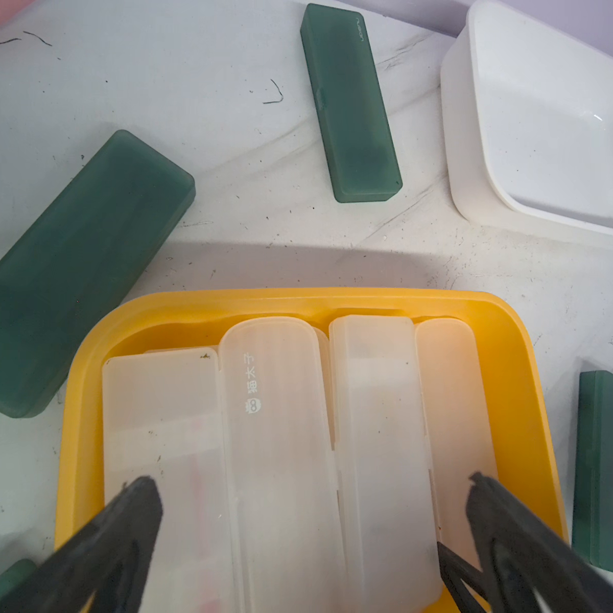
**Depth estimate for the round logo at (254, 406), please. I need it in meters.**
I'd estimate 0.23 metres.

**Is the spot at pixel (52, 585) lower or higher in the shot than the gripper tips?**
In the shot, the spot at pixel (52, 585) appears lower than the gripper tips.

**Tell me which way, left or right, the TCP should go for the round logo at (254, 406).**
Left for the round logo at (254, 406).

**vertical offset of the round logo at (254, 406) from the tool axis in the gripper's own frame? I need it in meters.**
It's 0.08 metres down in the gripper's frame.

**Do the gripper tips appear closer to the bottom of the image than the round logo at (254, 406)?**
Yes.

